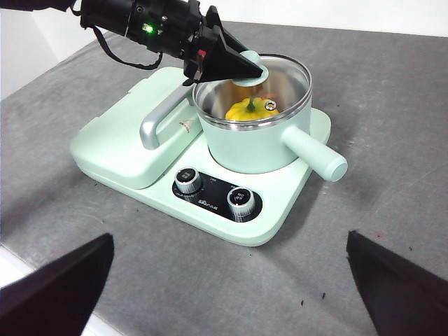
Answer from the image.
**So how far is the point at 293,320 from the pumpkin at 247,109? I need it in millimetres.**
It's about 268 millimetres.

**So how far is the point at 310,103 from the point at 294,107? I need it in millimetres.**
It's about 37 millimetres.

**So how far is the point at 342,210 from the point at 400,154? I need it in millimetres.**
It's about 138 millimetres.

